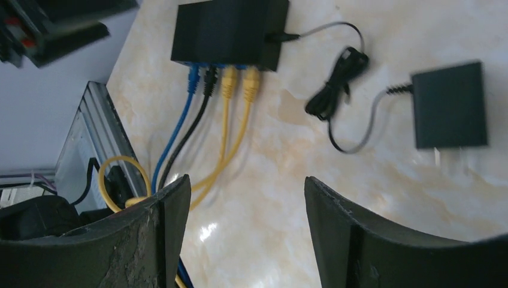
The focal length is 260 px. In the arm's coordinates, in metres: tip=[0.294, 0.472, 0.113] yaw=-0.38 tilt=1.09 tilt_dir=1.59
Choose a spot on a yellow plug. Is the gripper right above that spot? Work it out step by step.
Yellow plug: at (251, 78)
Going straight down, the gripper lands at: (314, 177)
Gap right in the image ≈ -0.055 m
Gap up in the image ≈ 0.093 m
Image right, in the arm's axes = (cos(yaw), sin(yaw)) = (cos(-0.38), sin(-0.38)) = (0.929, -0.371)
Image up, in the arm's axes = (-sin(yaw), cos(yaw)) = (0.371, 0.929)
Move = gap right × image right + gap up × image up = -0.055 × (0.929, -0.371) + 0.093 × (0.371, 0.929) = (-0.017, 0.107) m
Target = tip + move = (0.294, 0.472) + (-0.017, 0.107) = (0.277, 0.579) m
Length of the move = √((-0.017)² + 0.107²) = 0.108 m
Lined up (within 0.02 m)? 0.108 ≥ 0.02, so no
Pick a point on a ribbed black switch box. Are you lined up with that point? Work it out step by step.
Ribbed black switch box: at (224, 27)
Going straight down, the gripper lands at: (314, 177)
Gap right in the image ≈ -0.077 m
Gap up in the image ≈ 0.146 m
Image right, in the arm's axes = (cos(yaw), sin(yaw)) = (cos(-0.38), sin(-0.38)) = (0.929, -0.371)
Image up, in the arm's axes = (-sin(yaw), cos(yaw)) = (0.371, 0.929)
Move = gap right × image right + gap up × image up = -0.077 × (0.929, -0.371) + 0.146 × (0.371, 0.929) = (-0.017, 0.164) m
Target = tip + move = (0.294, 0.472) + (-0.017, 0.164) = (0.277, 0.636) m
Length of the move = √((-0.017)² + 0.164²) = 0.165 m
Lined up (within 0.02 m)? 0.165 ≥ 0.02, so no
